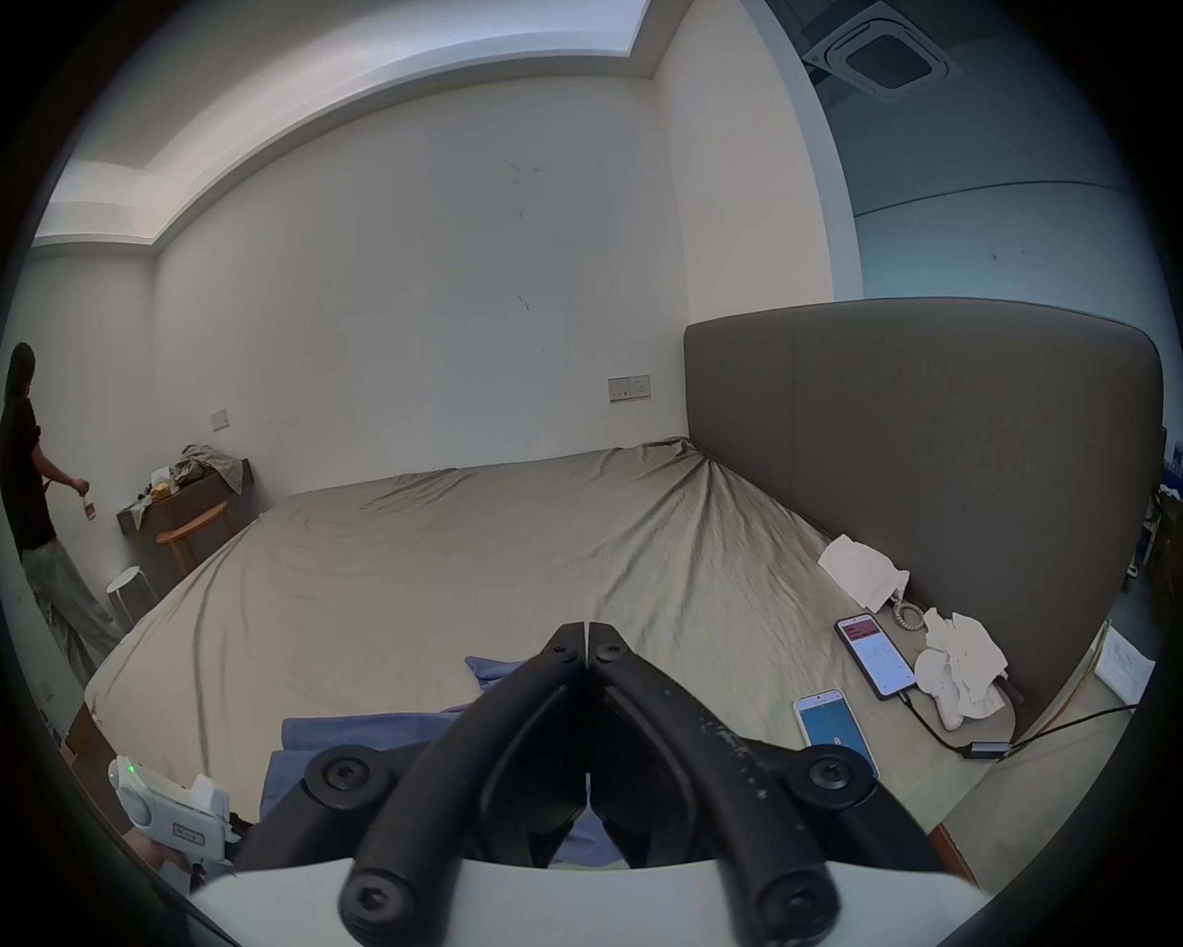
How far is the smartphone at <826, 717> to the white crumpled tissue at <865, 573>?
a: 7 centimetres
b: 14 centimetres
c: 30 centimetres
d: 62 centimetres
c: 30 centimetres
